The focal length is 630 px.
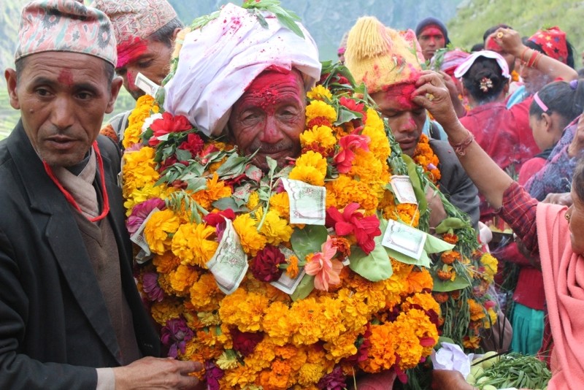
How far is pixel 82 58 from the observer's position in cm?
263

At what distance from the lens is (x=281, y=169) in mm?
3344

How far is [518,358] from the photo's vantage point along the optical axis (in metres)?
3.37

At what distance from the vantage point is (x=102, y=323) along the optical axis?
2666 millimetres

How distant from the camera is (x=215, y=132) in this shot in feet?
11.3

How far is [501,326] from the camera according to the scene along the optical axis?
4.05 m

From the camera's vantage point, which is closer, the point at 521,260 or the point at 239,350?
the point at 239,350

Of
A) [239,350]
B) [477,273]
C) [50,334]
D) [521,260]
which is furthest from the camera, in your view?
[521,260]

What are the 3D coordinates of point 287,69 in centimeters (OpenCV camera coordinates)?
(-2, -65, 323)

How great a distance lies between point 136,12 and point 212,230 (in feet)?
6.57

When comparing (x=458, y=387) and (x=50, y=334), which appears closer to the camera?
(x=50, y=334)

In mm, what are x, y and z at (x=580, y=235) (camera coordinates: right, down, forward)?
(1402, 197, 3039)

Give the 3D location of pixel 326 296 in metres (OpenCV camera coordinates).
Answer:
(0.17, 0.49, 3.06)

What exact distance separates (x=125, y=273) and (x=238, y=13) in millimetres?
1479

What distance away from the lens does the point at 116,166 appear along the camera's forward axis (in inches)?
132

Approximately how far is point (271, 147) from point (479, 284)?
1.52m

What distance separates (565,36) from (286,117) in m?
6.33

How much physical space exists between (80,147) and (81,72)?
1.04ft

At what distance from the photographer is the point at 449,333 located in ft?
11.7

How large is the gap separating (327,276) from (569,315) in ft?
3.99

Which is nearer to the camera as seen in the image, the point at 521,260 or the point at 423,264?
the point at 423,264

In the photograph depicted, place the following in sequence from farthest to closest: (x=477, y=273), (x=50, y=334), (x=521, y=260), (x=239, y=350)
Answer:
(x=521, y=260), (x=477, y=273), (x=239, y=350), (x=50, y=334)

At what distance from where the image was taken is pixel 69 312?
262 cm
